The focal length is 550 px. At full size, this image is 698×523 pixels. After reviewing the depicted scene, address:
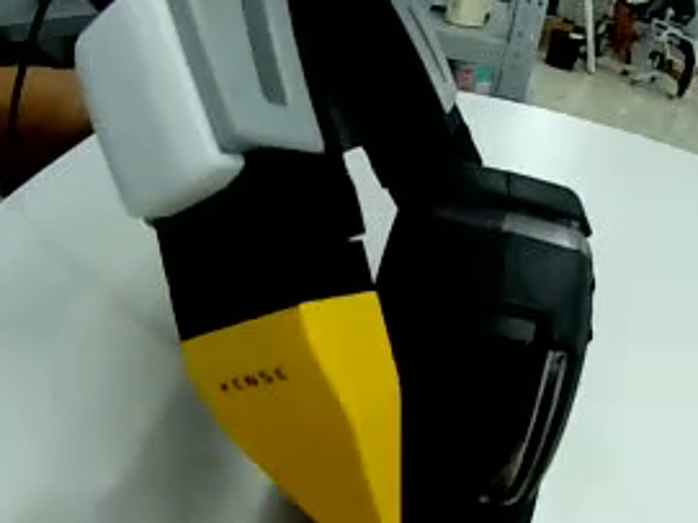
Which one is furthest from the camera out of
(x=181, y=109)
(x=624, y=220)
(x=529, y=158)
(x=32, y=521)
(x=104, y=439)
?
(x=529, y=158)

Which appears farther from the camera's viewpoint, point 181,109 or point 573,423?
point 573,423

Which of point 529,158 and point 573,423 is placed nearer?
point 573,423

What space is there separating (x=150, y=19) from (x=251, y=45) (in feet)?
0.068

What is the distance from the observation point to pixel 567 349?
0.298ft

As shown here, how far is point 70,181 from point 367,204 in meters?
0.175

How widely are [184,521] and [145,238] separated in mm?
144

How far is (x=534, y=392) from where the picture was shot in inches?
3.58

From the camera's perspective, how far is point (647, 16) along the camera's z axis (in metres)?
3.630

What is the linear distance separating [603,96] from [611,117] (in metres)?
0.434

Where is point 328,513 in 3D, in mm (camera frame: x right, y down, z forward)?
(-4, 41, 83)

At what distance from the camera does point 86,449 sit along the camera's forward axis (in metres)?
0.148

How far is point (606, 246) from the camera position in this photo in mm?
261

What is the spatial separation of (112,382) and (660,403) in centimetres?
19.8

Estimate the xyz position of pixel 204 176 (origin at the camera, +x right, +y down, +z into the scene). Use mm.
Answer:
(-19, -11, 70)

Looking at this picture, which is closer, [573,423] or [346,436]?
[346,436]

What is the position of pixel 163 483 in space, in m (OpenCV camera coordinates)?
(-0.055, 0.061, 0.141)

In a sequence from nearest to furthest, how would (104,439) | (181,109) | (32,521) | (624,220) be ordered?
(181,109)
(32,521)
(104,439)
(624,220)

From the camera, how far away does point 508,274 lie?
0.094 metres

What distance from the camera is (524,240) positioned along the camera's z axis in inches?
3.79

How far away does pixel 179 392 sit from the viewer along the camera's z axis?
0.555 ft

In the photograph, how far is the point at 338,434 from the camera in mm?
78
